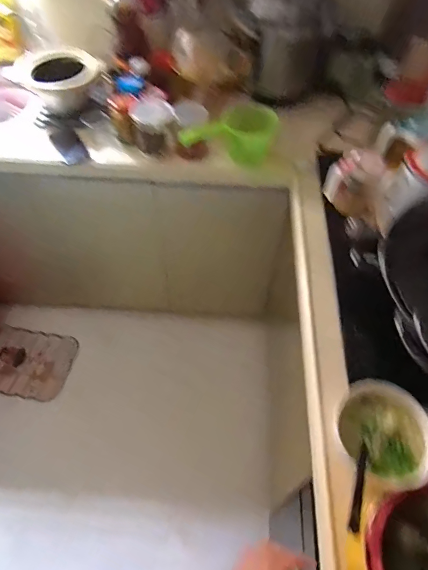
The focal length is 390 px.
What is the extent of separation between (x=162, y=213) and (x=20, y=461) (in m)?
0.969

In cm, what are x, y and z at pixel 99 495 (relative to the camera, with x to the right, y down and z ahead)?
(-36.6, 67.6, 125.3)

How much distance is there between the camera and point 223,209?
4.122ft

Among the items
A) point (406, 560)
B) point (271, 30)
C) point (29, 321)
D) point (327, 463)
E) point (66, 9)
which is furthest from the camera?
point (29, 321)

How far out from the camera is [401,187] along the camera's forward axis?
786mm

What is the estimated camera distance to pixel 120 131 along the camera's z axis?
1019mm

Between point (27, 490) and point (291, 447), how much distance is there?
0.870m

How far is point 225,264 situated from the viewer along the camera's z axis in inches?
56.24

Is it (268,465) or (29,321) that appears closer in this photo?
(268,465)

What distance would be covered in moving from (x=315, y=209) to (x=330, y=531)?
0.646 m

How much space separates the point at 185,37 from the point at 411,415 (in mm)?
955

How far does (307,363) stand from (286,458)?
561 millimetres

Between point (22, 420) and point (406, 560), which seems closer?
point (406, 560)

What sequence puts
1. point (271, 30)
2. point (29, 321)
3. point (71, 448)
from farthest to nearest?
point (29, 321)
point (71, 448)
point (271, 30)

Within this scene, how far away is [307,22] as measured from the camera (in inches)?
39.15

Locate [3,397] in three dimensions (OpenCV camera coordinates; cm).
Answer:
(-75.7, 40.5, 140.8)

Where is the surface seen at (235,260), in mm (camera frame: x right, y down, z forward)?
(77, -89, 1391)

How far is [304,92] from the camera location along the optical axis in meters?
1.132

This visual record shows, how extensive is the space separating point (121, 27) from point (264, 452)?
4.098 feet

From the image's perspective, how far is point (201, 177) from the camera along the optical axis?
116.1 cm

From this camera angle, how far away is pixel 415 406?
0.607 metres

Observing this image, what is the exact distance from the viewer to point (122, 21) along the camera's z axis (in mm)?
994

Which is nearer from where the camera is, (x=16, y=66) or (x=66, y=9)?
(x=16, y=66)
